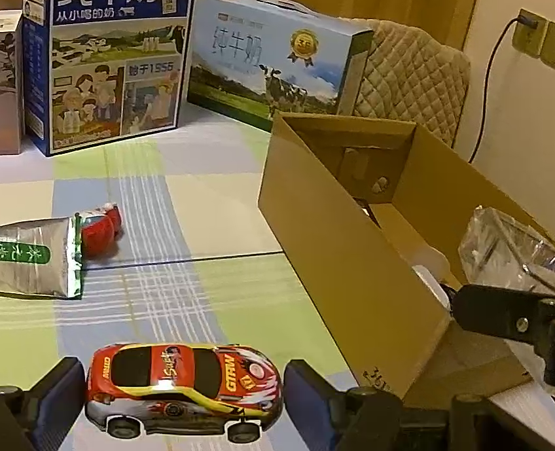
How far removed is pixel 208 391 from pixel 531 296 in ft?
0.387

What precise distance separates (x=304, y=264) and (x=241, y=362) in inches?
14.23

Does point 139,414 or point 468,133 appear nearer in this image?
point 139,414

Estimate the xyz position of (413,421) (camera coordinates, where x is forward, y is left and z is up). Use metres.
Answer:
(0.094, -0.030, -0.040)

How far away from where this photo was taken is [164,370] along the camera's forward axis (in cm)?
13.4

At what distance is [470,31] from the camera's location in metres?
1.056

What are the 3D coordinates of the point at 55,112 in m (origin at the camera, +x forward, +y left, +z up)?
(0.581, 0.284, 0.152)

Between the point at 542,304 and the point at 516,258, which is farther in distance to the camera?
the point at 516,258

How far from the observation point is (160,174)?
2.074 ft

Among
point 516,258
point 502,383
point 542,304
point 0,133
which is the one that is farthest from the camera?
point 0,133

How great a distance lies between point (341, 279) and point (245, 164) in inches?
12.58

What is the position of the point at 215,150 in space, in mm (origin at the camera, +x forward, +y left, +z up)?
(721, 91, 113)

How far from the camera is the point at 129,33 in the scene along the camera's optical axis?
1.963ft

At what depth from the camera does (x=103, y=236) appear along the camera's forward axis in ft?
1.498

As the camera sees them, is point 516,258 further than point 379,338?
No

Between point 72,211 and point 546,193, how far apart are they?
2.968ft

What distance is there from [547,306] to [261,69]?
686 mm

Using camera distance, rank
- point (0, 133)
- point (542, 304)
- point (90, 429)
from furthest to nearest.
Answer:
point (0, 133) → point (90, 429) → point (542, 304)

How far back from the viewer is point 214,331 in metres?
0.431

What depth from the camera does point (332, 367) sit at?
1.392ft

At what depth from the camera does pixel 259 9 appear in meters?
0.720

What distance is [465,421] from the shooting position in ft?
0.278

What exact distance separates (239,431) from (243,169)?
0.575 metres
